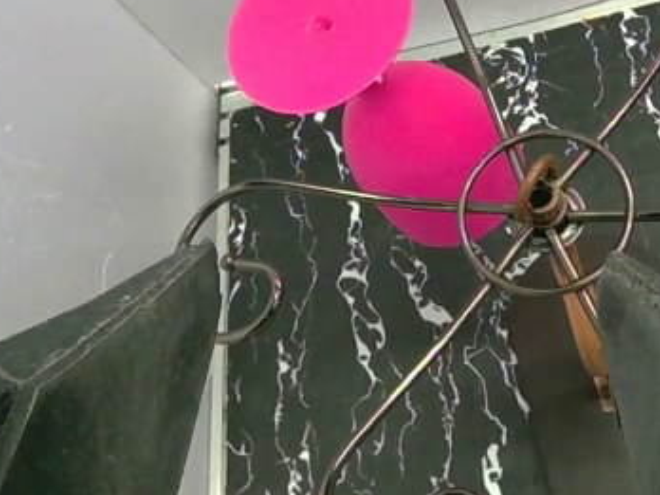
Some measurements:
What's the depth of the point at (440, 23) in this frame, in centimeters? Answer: about 64.6 cm
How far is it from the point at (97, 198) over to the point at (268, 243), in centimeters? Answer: about 15.0 cm
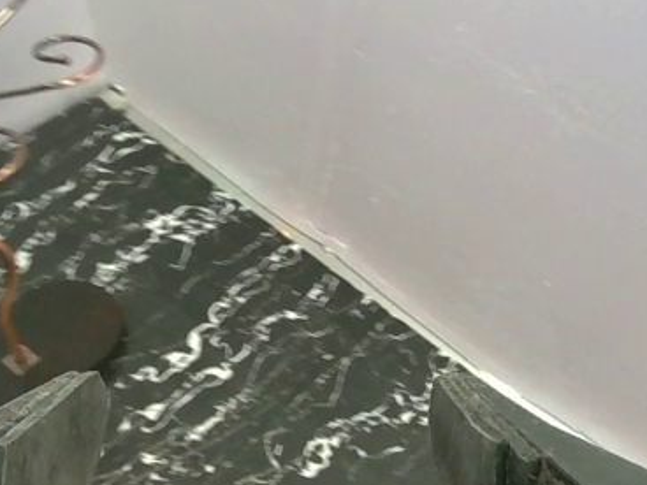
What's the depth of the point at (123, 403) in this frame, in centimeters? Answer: about 64.2 cm
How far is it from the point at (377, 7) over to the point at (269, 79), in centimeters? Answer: about 17.2 cm
